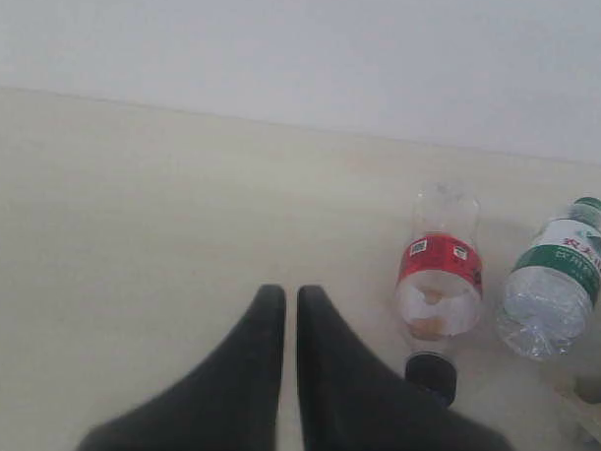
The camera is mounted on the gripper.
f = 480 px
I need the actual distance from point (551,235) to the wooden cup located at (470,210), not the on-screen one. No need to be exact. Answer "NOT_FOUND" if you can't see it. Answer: NOT_FOUND
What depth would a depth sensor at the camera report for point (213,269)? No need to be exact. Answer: 42 cm
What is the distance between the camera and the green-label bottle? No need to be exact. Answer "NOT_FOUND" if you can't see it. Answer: 35 cm
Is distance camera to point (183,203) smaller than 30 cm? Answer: no
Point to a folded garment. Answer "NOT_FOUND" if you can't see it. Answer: NOT_FOUND
